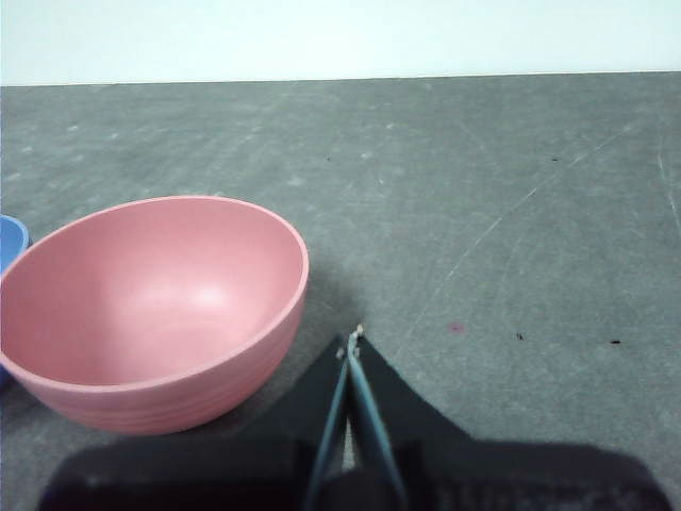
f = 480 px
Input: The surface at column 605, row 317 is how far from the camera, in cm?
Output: The camera is 29.3 cm from the surface at column 605, row 317.
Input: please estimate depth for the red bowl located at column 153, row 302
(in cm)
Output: Around 30.3 cm.
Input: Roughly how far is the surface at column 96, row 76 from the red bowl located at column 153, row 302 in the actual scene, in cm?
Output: Estimated: 64.4 cm.
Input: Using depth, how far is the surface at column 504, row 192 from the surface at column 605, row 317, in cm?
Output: Roughly 16.1 cm.
